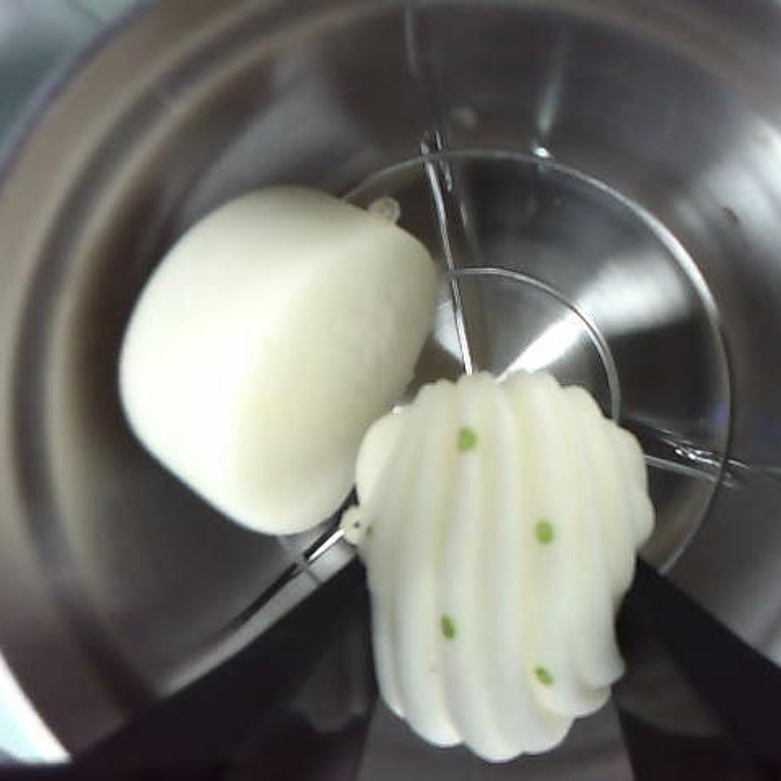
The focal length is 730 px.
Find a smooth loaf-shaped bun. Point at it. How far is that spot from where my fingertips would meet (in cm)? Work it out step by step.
Where the fingertips would meet: pixel (497, 564), depth ≈ 12.3 cm
Smooth loaf-shaped bun: pixel (274, 350), depth ≈ 11.0 cm
Ahead = object depth − fingertip depth = 11.0 − 12.3 = -1.3 cm
Right of the fingertips ≈ -3.4 cm
Down from the fingertips ≈ -3.5 cm
Total distance = √(ahead² + right² + down²) = √((-1.3)² + (-3.4)² + (-3.5)²) = 5.0 cm
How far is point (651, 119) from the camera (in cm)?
12.5
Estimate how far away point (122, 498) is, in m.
0.129
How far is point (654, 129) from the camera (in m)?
0.126
